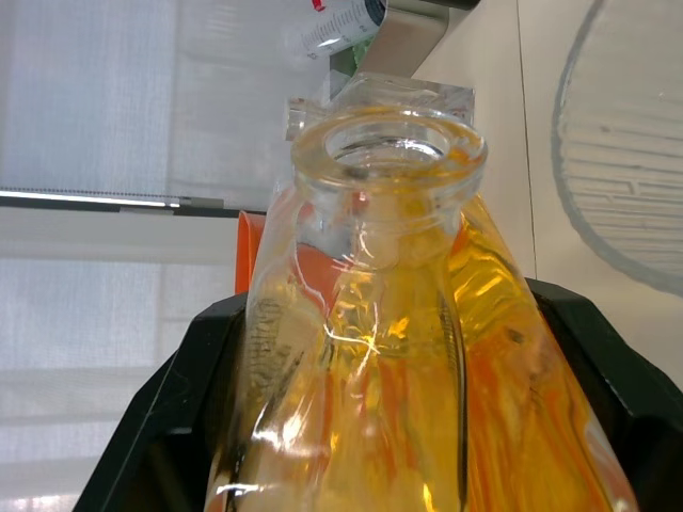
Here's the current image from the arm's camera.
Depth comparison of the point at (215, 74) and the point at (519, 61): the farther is the point at (215, 74).
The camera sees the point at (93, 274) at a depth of 59.1 cm.
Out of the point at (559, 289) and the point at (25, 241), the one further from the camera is the point at (25, 241).
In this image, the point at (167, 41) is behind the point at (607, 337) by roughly 60.9 cm.
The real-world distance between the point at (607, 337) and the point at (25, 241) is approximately 69.4 cm.
